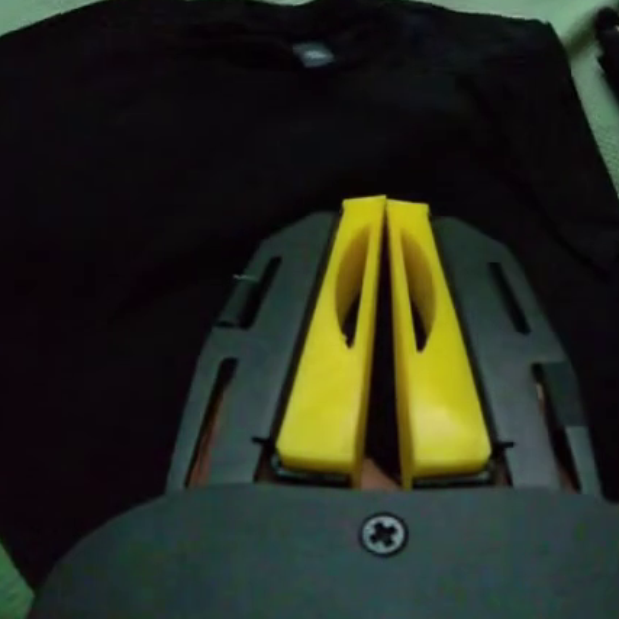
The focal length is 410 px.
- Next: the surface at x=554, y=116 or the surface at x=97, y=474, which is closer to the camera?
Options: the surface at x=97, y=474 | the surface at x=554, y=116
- the surface at x=97, y=474
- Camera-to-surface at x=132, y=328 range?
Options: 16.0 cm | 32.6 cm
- 32.6 cm
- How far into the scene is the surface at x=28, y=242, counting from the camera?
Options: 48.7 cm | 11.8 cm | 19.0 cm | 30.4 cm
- 30.4 cm
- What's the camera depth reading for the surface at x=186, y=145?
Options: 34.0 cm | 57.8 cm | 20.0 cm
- 34.0 cm
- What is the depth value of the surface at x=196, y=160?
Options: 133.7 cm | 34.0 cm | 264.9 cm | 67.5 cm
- 34.0 cm
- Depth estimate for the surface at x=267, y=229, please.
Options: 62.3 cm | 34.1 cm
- 34.1 cm
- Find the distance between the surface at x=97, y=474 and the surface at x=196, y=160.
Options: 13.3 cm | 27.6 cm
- 27.6 cm
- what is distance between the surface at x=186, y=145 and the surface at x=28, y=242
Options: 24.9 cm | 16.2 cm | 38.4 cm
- 16.2 cm
